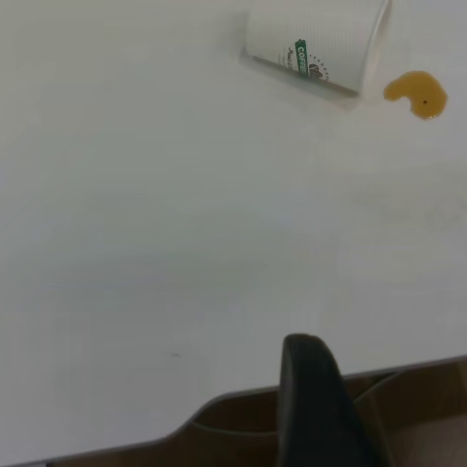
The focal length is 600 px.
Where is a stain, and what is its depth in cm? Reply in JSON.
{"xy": [420, 87], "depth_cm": 59.1}
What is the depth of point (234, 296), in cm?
50.4
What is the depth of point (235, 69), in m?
0.608
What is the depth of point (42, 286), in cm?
51.2
